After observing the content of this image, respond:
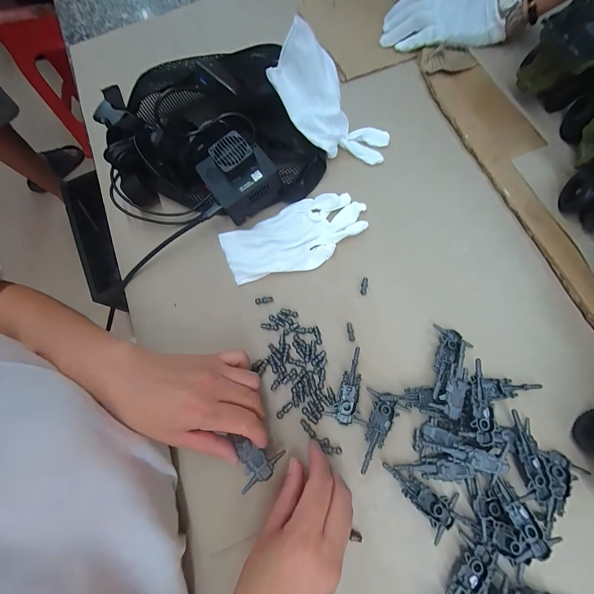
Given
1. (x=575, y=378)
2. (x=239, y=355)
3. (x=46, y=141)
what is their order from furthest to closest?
(x=46, y=141), (x=575, y=378), (x=239, y=355)

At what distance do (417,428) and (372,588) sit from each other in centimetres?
14.4

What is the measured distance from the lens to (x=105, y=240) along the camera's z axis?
3.306 ft

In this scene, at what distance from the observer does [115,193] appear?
32.6cm

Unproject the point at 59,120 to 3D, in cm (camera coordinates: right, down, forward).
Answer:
(-103.3, -76.7, 116.0)

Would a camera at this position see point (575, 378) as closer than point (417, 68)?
Yes

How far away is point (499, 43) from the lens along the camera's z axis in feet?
1.413

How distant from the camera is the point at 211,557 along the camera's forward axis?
0.831ft

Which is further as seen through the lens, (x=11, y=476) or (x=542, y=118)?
(x=542, y=118)

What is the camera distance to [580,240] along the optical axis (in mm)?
329

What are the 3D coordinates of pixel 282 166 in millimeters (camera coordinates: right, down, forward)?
(-20, -177, 363)

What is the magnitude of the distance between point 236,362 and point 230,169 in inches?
8.19

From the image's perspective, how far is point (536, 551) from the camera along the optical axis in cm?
22.9

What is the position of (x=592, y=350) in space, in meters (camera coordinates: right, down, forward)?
(0.327, 0.060, 0.295)

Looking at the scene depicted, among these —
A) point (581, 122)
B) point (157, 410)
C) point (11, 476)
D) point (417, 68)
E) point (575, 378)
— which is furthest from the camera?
point (417, 68)

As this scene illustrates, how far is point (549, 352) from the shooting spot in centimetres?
29.9

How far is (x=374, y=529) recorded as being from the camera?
25.1cm

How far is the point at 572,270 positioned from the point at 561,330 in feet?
0.250

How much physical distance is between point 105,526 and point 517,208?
0.518m

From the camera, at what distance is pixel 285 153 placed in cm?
35.9

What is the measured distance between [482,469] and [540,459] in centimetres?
6.7

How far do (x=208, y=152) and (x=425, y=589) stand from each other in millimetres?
481

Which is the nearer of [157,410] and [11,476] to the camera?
[11,476]
